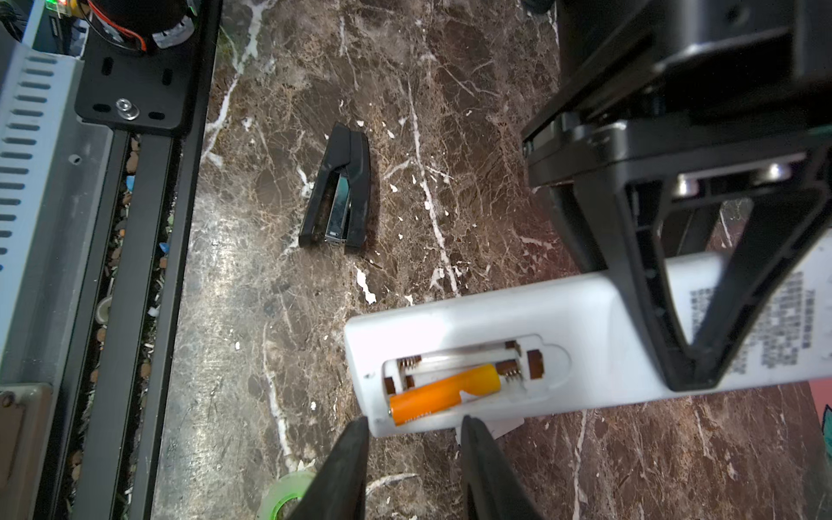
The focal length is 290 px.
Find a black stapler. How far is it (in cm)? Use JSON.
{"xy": [342, 181], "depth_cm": 24.6}
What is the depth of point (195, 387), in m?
0.210
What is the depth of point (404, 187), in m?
0.285
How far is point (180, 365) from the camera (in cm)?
21.1
